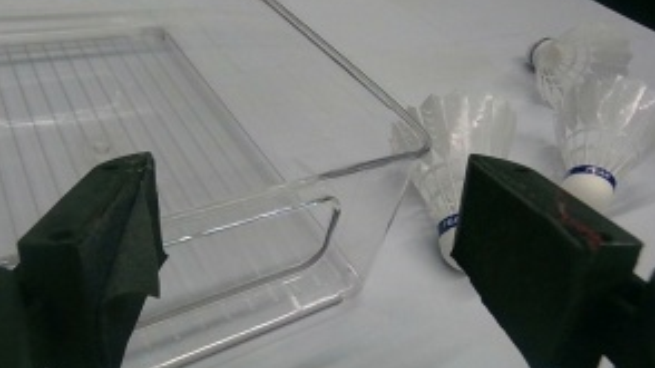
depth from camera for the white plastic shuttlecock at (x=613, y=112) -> Roughly 10.6 in.
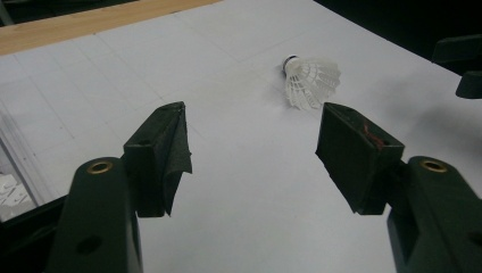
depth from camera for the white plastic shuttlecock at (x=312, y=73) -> Roughly 11.4 in.
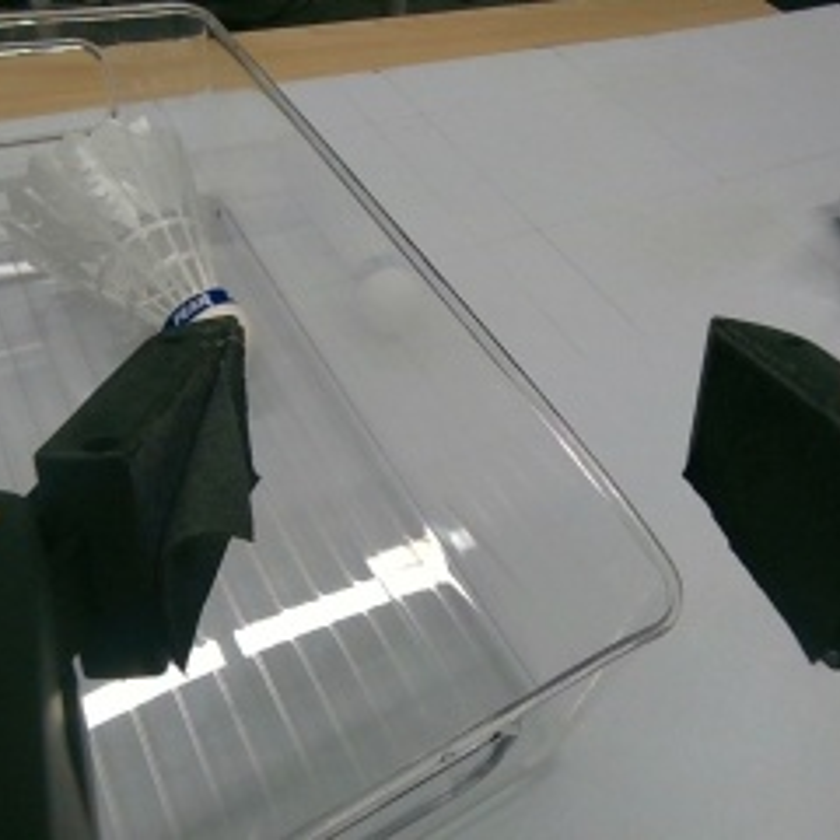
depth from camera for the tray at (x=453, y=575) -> Roughly 8.6 in.
